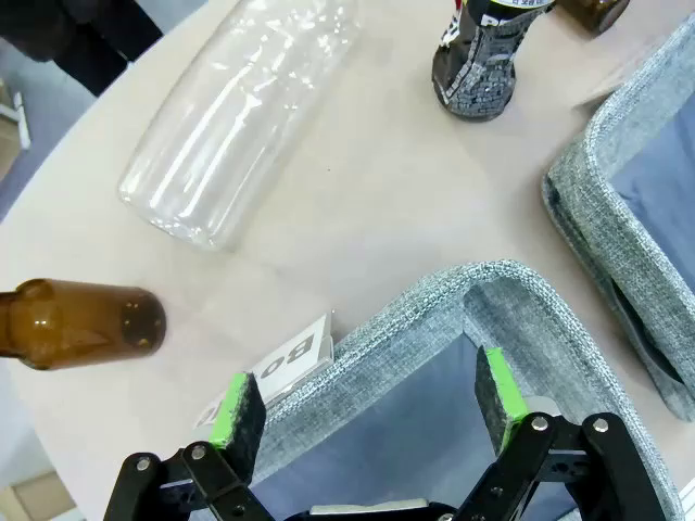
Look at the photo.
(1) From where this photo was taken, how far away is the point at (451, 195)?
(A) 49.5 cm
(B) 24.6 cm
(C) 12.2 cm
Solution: B
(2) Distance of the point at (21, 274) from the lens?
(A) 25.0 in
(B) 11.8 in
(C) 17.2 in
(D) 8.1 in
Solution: B
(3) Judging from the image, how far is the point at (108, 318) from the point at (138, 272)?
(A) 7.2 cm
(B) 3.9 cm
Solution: A
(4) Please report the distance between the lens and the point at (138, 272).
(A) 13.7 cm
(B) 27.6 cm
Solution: B
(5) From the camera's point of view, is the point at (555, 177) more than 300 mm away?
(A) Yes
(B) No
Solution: B
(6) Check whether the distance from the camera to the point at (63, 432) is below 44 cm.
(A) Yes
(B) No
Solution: A
